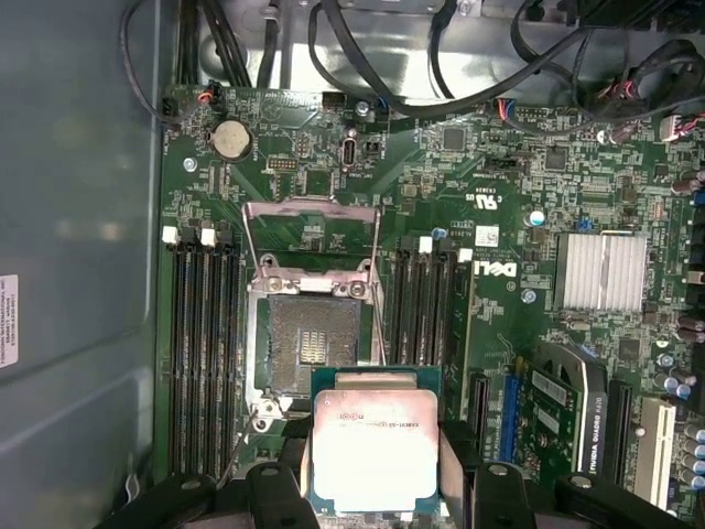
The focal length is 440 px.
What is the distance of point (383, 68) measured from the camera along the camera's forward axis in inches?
10.04

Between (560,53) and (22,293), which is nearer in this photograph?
(22,293)

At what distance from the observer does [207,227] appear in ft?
0.81

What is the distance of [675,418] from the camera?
24.9 cm

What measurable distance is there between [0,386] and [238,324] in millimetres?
119

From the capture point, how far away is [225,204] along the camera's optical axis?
24.6cm

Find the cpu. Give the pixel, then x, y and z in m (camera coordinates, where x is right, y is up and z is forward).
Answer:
(375, 452), at (0.008, -0.061, 0.145)

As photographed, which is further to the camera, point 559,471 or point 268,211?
point 268,211

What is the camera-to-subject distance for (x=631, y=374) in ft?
0.83

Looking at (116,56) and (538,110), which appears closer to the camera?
(116,56)

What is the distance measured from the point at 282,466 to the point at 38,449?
0.386 feet

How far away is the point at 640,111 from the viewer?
239 mm

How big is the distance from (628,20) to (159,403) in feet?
1.01

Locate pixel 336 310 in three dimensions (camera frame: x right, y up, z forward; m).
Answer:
(-0.009, -0.023, 0.246)

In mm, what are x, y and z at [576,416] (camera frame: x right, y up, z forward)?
(94, -61, 181)

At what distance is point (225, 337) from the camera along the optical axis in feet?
0.82

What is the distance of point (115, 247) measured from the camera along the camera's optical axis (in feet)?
0.68

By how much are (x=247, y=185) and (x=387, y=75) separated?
0.10m
